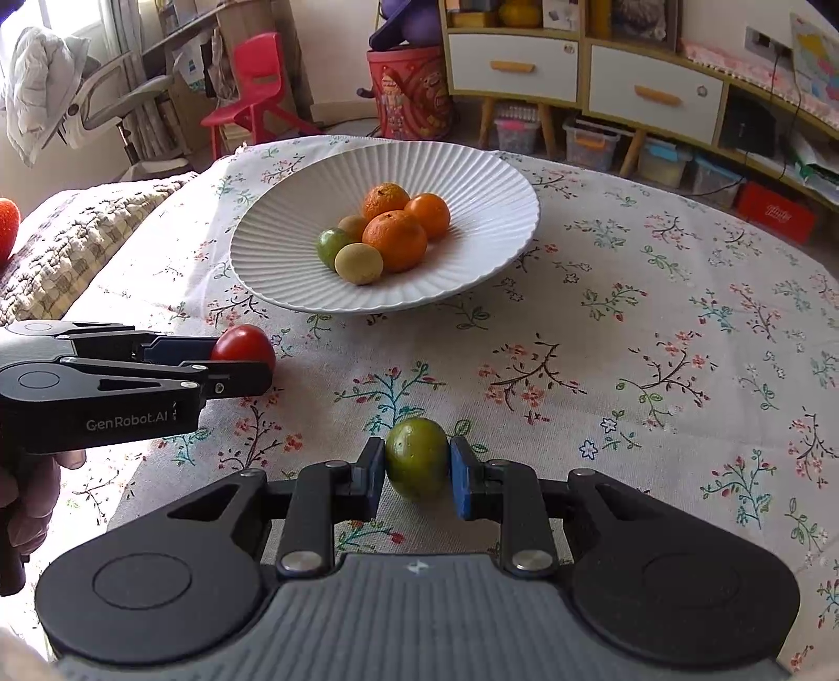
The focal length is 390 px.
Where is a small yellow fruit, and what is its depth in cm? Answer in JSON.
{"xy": [359, 263], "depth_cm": 21.8}
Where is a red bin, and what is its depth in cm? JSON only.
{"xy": [415, 107], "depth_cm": 105.4}
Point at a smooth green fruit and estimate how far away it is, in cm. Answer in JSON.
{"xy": [418, 443], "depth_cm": 13.3}
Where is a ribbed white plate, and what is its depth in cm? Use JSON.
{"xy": [493, 206], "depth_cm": 25.4}
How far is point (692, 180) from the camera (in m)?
0.871
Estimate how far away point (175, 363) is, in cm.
18.9
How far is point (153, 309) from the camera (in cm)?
27.3
